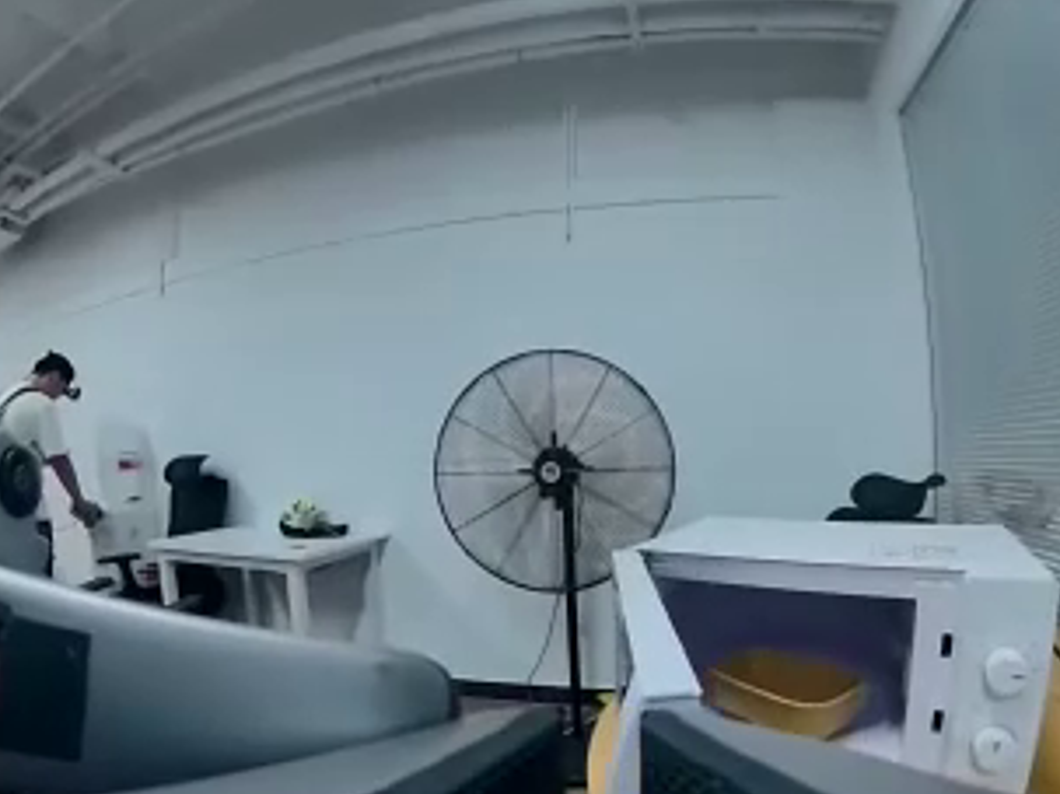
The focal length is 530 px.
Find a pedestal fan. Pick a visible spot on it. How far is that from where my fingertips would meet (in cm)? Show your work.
Where the fingertips would meet: at (578, 693), depth: about 10.7 cm
Pedestal fan: at (554, 459), depth: about 166.9 cm
Ahead = object depth - fingertip depth = 166.9 - 10.7 = 156.2 cm
Right of the fingertips: about -17.4 cm
Down from the fingertips: about -0.4 cm
Distance = sqrt(ahead^2 + right^2 + down^2) = sqrt(156.2^2 + (-17.4)^2 + (-0.4)^2) = 157.2 cm
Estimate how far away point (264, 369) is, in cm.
229.9
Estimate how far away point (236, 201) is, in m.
2.343
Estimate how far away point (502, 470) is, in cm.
170.4
